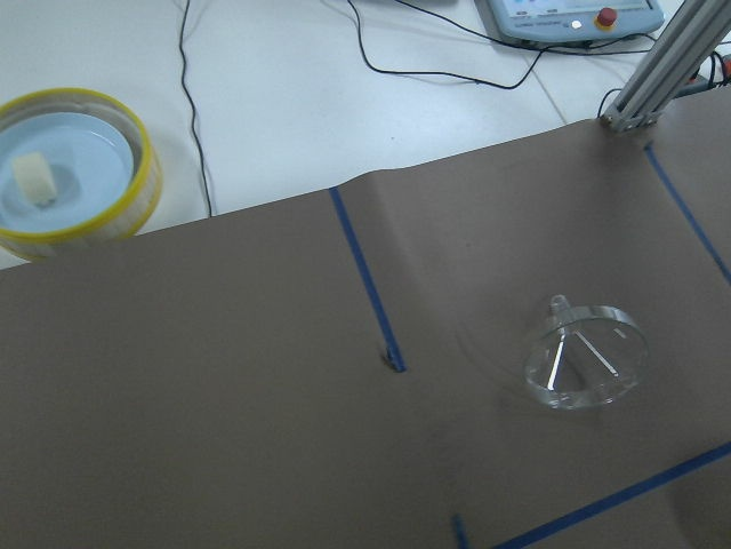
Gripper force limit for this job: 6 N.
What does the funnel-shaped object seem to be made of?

It seems to be made of clear glass or transparent plastic.

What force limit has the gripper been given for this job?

The gripper's force limit for this job is 6 N.

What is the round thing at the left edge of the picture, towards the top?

It is a round, bowl-like container with a yellow rim, a pale blue inside and a small whitish block in it.

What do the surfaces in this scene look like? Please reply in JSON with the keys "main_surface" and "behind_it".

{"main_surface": "flat brownish-grey covering marked with strips of blue tape", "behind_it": "white surface with black cables lying across it"}

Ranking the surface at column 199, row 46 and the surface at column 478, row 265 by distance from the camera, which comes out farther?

the surface at column 199, row 46

